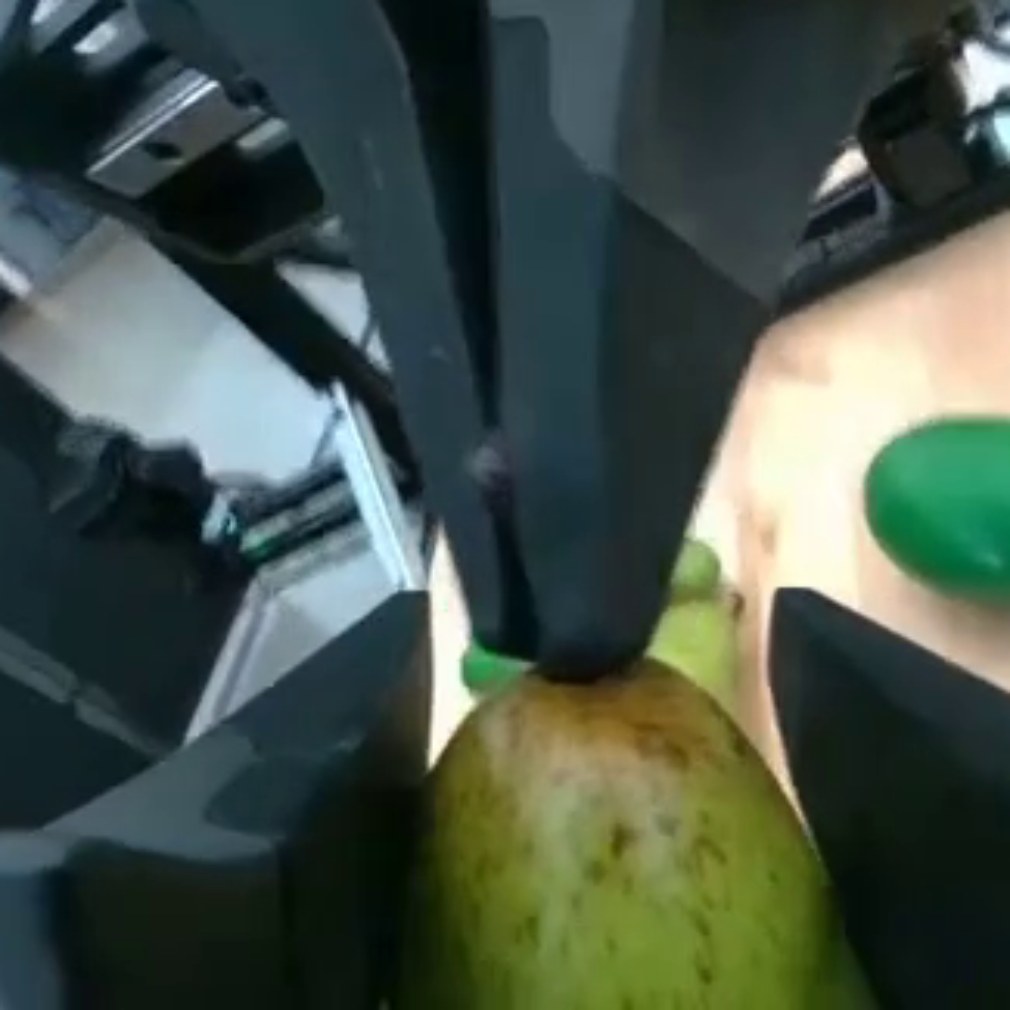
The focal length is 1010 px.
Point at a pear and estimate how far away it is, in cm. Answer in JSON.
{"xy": [616, 890], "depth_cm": 6.9}
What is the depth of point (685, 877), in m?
0.070
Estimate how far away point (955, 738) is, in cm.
7.0
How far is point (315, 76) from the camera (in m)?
0.096
